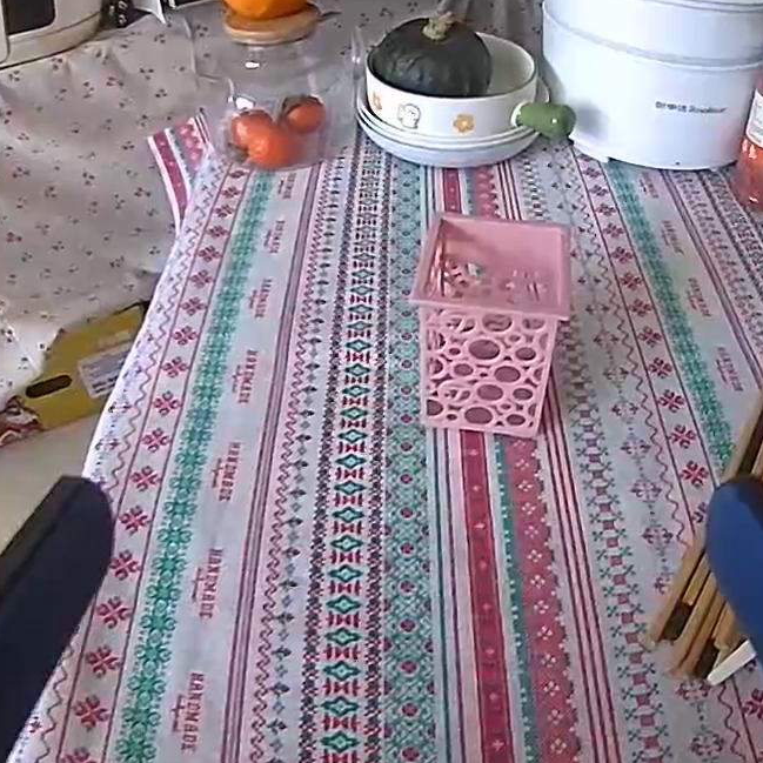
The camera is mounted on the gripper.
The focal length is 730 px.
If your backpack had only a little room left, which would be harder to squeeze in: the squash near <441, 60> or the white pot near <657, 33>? The white pot
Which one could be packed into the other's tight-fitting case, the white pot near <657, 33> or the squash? The squash
